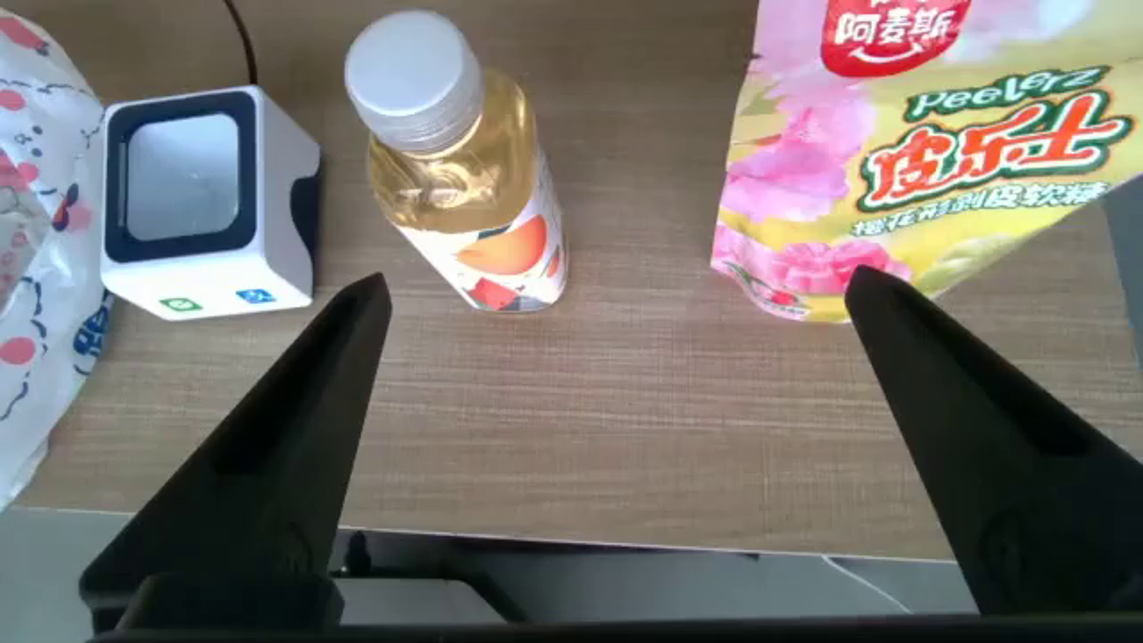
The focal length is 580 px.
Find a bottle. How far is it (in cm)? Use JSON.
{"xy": [458, 167], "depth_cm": 20.6}
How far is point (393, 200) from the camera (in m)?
0.218
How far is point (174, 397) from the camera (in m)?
0.356
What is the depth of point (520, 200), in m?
0.233
